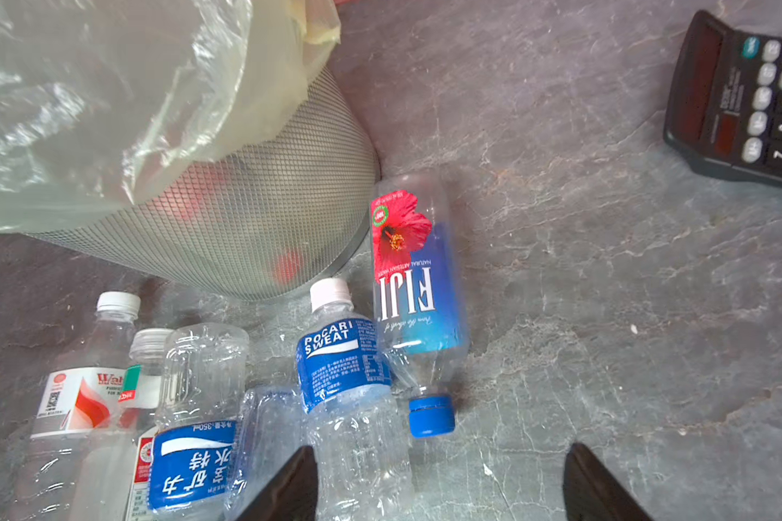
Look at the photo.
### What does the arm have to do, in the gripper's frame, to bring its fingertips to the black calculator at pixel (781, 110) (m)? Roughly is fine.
0.25 m to the right / 0.06 m up / 0.22 m forward.

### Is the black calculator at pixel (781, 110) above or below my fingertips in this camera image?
Above.

